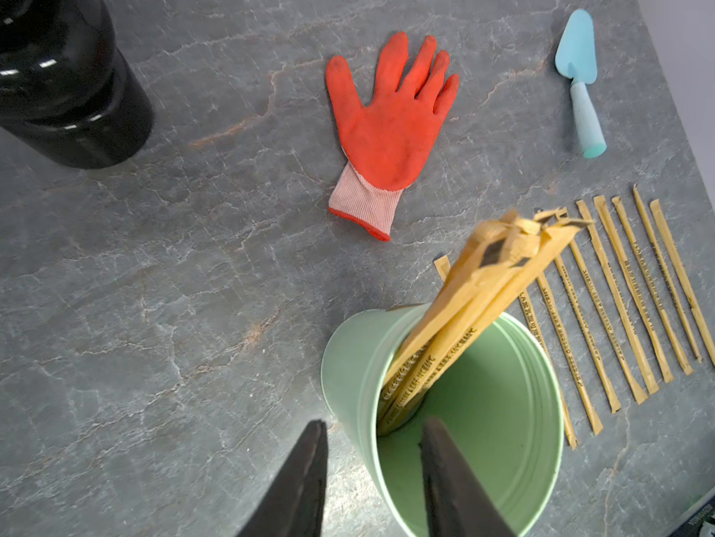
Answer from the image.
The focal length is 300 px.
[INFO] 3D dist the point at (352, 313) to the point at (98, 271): 20.8 cm.
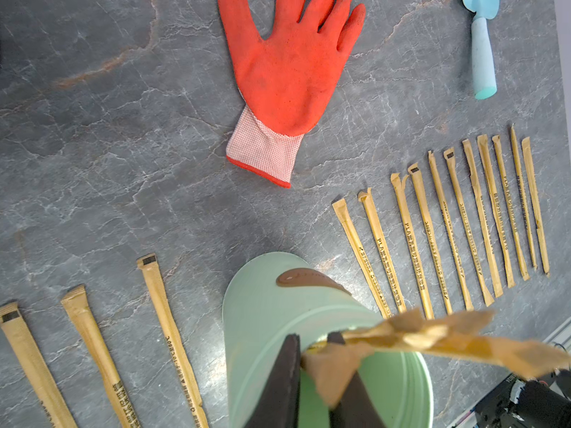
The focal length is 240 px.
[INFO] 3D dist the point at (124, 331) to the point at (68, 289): 5.4 cm.
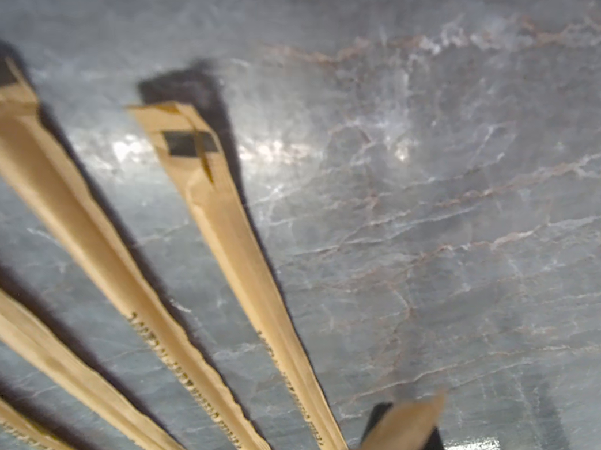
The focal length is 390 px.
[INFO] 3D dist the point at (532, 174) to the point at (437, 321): 6.8 cm.
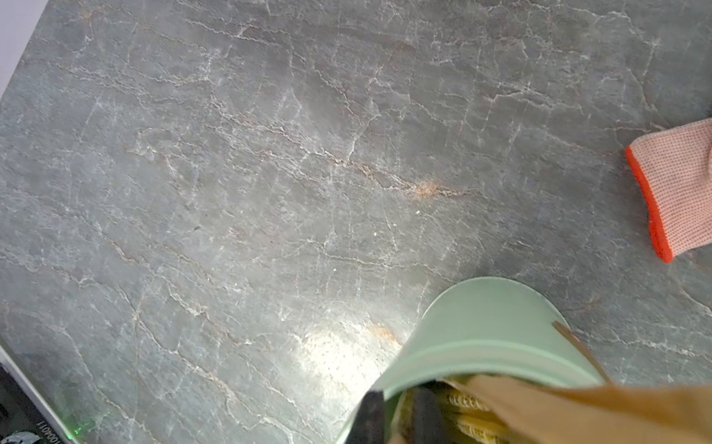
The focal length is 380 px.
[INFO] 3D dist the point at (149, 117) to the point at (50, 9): 16.8 cm.
